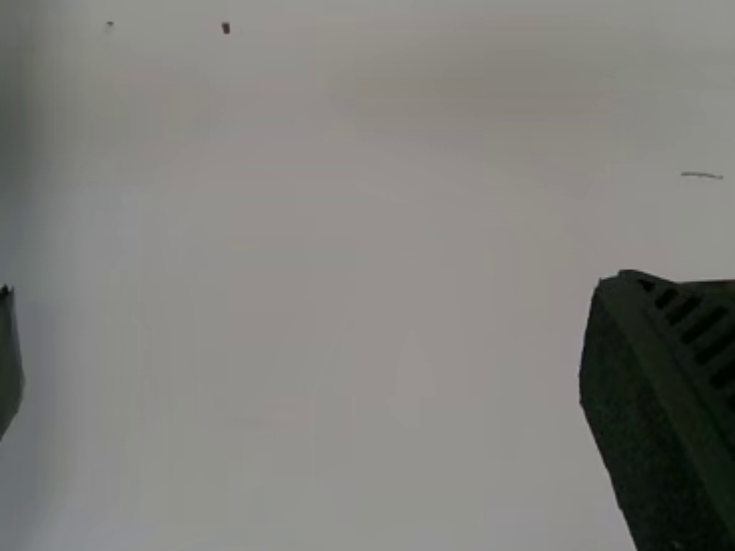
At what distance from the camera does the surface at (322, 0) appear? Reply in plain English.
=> About 0.401 meters from the camera.
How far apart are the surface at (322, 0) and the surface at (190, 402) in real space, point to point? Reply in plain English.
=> Close to 0.214 meters.
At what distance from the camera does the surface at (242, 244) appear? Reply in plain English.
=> Somewhere near 0.373 meters.
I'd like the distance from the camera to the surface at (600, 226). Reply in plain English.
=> Close to 0.393 meters.
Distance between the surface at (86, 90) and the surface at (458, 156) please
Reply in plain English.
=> Best guess: 0.189 meters.
